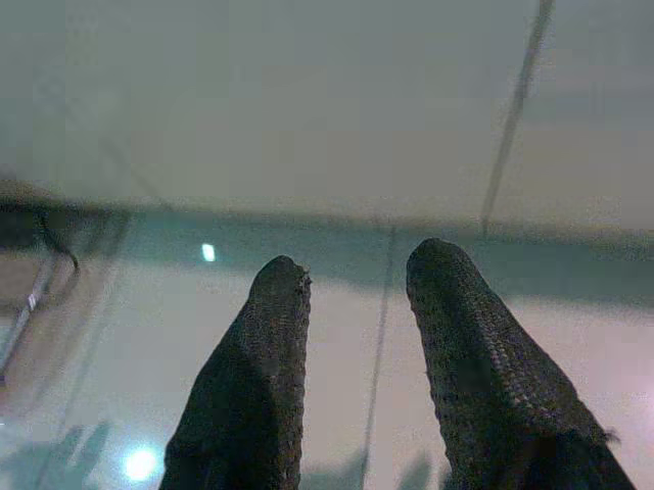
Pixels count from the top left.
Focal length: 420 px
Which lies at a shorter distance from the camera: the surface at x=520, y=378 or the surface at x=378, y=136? The surface at x=520, y=378
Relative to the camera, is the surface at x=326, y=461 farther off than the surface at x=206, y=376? Yes
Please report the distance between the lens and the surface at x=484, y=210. Approximately 0.601 m
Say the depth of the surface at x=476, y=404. Approximately 0.064 m
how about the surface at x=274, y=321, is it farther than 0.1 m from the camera No
